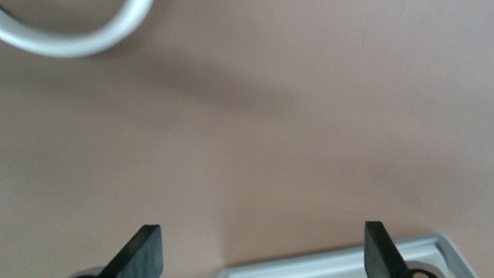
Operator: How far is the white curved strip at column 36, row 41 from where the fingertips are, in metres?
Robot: That's about 0.262 m.
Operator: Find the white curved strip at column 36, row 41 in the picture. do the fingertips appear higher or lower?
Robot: The fingertips are lower in the picture.
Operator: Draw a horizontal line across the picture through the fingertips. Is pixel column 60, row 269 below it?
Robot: Yes.
